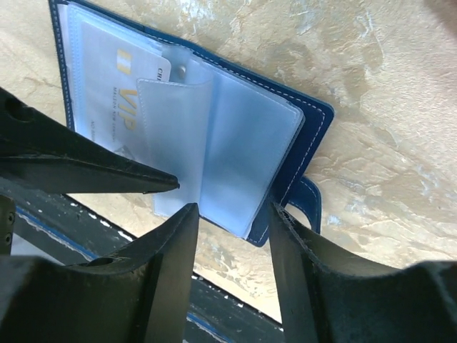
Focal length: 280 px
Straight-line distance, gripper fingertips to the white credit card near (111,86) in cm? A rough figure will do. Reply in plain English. The distance from the fingertips to the white credit card near (111,86) is 9cm.
